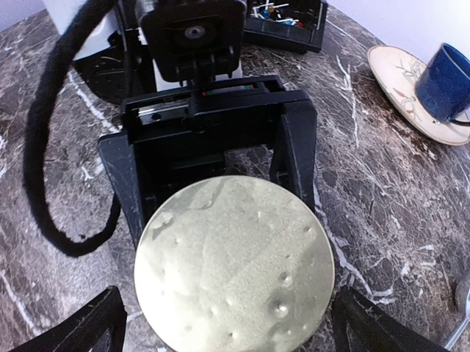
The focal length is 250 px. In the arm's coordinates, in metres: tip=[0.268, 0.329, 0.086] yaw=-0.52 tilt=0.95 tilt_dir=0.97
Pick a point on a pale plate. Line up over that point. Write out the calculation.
Pale plate: pixel (233, 271)
Where the gripper would land: (228, 303)
Offset right in the image ≈ 0.001 m
Offset up in the image ≈ 0.014 m
Image right, in the arm's axes = (cos(yaw), sin(yaw)) = (cos(-0.52), sin(-0.52)) = (0.868, -0.497)
Image up, in the arm's axes = (-sin(yaw), cos(yaw)) = (0.497, 0.868)
Move = offset right * image right + offset up * image up = 0.001 * (0.868, -0.497) + 0.014 * (0.497, 0.868) = (0.008, 0.012) m
New position = tip + move = (0.268, 0.329) + (0.008, 0.012) = (0.276, 0.341) m
Distance to move = sqrt(0.008^2 + 0.012^2) = 0.014 m
Already lined up (within 0.02 m)? 0.014 < 0.02, so yes
